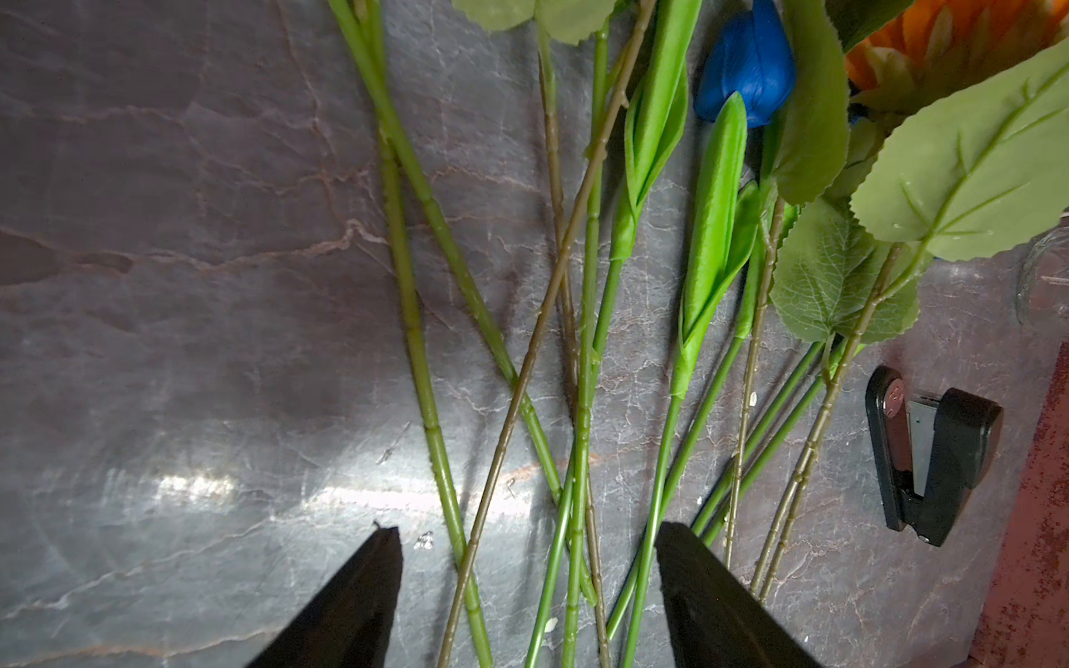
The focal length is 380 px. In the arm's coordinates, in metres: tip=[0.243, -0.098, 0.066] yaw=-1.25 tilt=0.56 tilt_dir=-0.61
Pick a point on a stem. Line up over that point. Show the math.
Stem: pixel (465, 571)
Spot straight below the gripper: (464, 449)
Gap right in the image ~ -0.003 m
Gap up in the image ~ -0.042 m
Image right, in the arm's axes = (cos(yaw), sin(yaw)) = (cos(-1.25), sin(-1.25)) = (0.315, -0.949)
Image up, in the arm's axes = (-sin(yaw), cos(yaw)) = (0.949, 0.315)
Move = gap right * image right + gap up * image up = -0.003 * (0.315, -0.949) + (-0.042) * (0.949, 0.315) = (-0.041, -0.010) m
Goal = tip + move = (0.243, -0.098) + (-0.041, -0.010) = (0.202, -0.108) m
Length of the move = sqrt((-0.041)**2 + (-0.010)**2) = 0.042 m
Lined up before the move (within 0.02 m)? 0.042 >= 0.02, so no
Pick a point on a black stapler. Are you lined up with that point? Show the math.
Black stapler: pixel (933, 437)
Spot straight below the gripper: (464, 449)
Gap right in the image ~ 0.323 m
Gap up in the image ~ -0.044 m, after correcting for the viewing angle (in raw pixels, the point is above the landing spot)
Image right, in the arm's axes = (cos(yaw), sin(yaw)) = (cos(-1.25), sin(-1.25)) = (0.315, -0.949)
Image up, in the arm's axes = (-sin(yaw), cos(yaw)) = (0.949, 0.315)
Move = gap right * image right + gap up * image up = 0.323 * (0.315, -0.949) + (-0.044) * (0.949, 0.315) = (0.060, -0.320) m
Goal = tip + move = (0.243, -0.098) + (0.060, -0.320) = (0.303, -0.418) m
Length of the move = sqrt(0.060**2 + (-0.320)**2) = 0.326 m
Lined up (within 0.02 m)? 0.326 >= 0.02, so no
